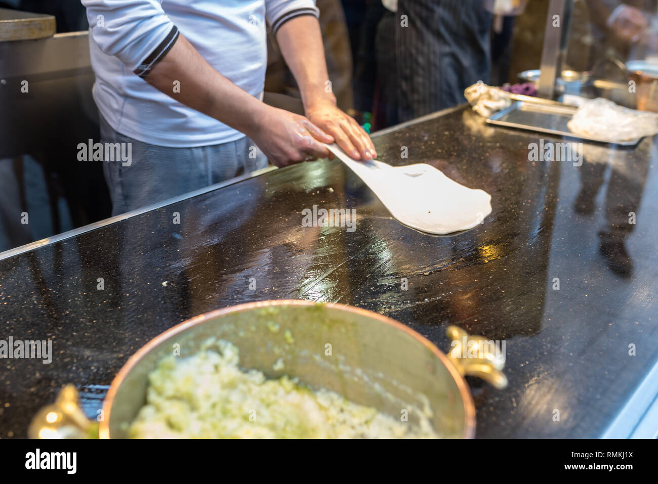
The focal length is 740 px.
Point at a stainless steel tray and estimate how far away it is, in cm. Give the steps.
Pixel: (545, 120)
Edge pixels: (491, 115), (641, 139)
Size in pixels = sqrt((641 - 491)**2 + (139 - 115)**2) = 152 px
True size ~ 37.0 cm
Distance from the camera = focal length * true size / size in pixels = 740 * 37.0 / 152 = 180.1 cm
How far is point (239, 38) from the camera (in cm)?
146.6
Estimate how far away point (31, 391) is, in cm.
86.0
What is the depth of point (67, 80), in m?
1.96
